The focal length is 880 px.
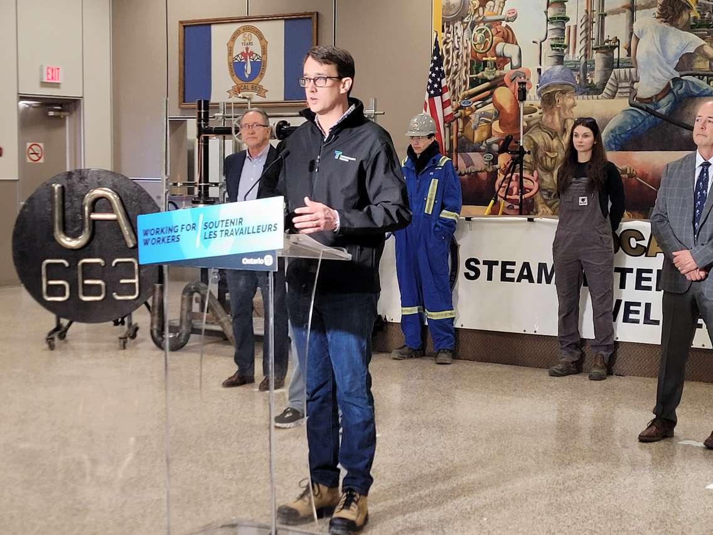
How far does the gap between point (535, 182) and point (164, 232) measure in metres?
7.22

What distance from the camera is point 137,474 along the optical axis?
349 cm

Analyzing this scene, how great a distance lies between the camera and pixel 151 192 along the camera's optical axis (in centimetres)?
1106

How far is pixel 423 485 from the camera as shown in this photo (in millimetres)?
3381

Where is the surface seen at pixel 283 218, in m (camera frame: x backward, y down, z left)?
(-2.10, -0.12, 0.17)

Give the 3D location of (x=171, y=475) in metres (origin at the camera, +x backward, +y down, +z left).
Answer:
(-2.49, 0.59, 0.52)

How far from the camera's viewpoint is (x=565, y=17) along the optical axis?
28.8 ft

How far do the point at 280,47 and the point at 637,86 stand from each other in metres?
4.02

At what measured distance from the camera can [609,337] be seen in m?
5.43

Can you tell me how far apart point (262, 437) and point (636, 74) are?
284 inches

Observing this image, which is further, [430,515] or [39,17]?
[39,17]

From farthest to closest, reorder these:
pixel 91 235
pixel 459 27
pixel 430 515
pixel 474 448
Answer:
pixel 459 27, pixel 474 448, pixel 430 515, pixel 91 235

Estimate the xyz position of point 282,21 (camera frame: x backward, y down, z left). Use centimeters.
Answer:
(-1012, -282, 85)

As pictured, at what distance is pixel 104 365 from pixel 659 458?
3478 millimetres

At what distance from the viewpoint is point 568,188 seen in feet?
17.9

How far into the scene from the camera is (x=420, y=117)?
5957 millimetres

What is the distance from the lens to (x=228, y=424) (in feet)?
8.00

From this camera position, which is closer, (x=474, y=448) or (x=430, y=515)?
(x=430, y=515)

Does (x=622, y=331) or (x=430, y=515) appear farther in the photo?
(x=622, y=331)

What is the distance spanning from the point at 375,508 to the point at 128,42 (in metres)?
9.18

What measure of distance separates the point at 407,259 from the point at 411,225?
24 centimetres

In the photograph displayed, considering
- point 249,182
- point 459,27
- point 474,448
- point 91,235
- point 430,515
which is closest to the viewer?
point 91,235

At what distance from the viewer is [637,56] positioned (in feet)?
27.9
